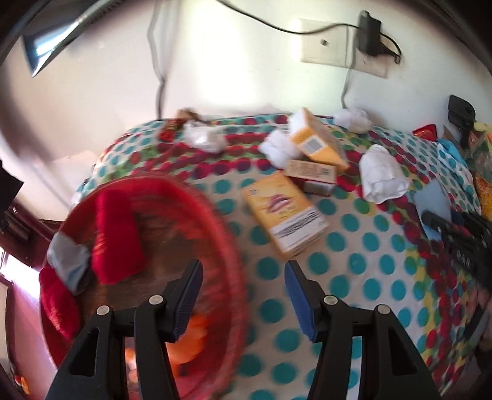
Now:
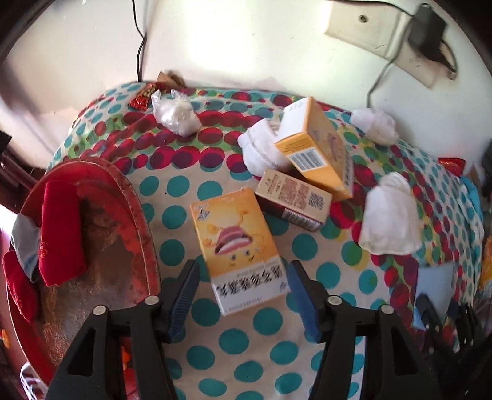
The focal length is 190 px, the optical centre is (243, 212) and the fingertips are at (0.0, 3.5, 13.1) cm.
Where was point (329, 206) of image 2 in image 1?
[335, 175]
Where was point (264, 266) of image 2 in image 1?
[305, 213]
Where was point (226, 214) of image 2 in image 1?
[268, 188]
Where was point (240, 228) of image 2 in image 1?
[281, 194]
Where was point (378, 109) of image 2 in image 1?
[352, 107]
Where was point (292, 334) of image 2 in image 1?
[340, 269]
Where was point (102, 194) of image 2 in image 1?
[153, 204]
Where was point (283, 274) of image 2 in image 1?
[320, 215]
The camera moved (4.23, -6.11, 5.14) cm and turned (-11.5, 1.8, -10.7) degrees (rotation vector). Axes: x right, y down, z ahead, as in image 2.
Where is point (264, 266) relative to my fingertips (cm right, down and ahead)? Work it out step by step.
Match in image 1: (305, 213)
Lens distortion: small
Without the rotation = (305, 213) rotated by (11.5, -1.8, 10.7) degrees = (302, 186)
Disparity in y = 186 - 266 = -80 px
Pixels from centre = 186 - 212 = -26 px
Depth = (focal length · move down - pixels from centre · move ahead) / disparity = (190 · (-6.11) - (-26) · 5.14) / (-80) = (-1160.9 - (-133.64)) / (-80) = -1027.26 / (-80) = 12.8 cm
Right of the camera ≈ 1.5 cm
Down from the camera ≈ 3.8 cm
From the fingertips = (right, down, depth) - fingertips = (1.5, 3.8, 12.8) - (0.0, 3.5, 13.1) = (1.5, 0.3, -0.3) cm
Would the fingertips close on that exact spot? yes
